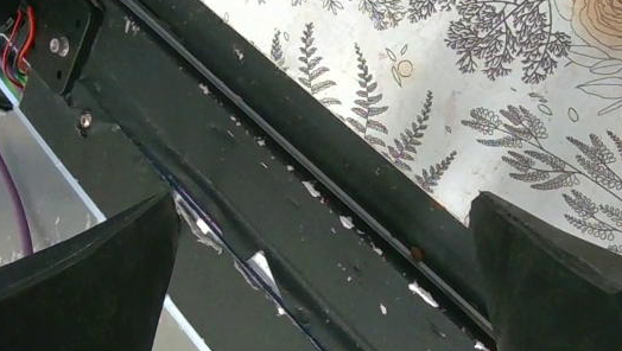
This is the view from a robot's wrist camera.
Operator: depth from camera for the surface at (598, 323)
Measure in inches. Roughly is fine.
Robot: 3 inches
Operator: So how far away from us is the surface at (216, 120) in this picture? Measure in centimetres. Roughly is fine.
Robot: 29 centimetres
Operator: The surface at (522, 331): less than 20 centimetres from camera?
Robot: yes
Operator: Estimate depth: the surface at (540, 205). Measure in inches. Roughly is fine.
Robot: 8 inches
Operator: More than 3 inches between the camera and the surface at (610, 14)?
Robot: yes
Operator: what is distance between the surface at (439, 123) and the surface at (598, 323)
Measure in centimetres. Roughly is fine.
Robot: 15 centimetres
